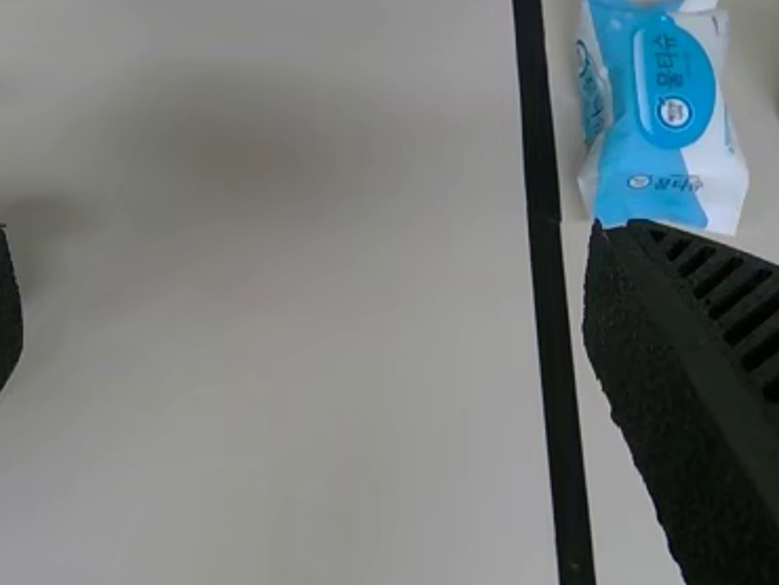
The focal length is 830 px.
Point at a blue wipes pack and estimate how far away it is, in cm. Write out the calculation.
Location: (666, 160)
Edges: (583, 111), (726, 109)
Apparent size = √((726 - 583)² + (111 - 109)²) = 143 px
Physical size ≈ 7.8 cm
Distance from the camera = focal length × physical size / apparent size = 830 × 7.8 / 143 = 45.3 cm
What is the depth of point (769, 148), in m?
0.497
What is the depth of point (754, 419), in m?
0.075
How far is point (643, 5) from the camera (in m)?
0.493
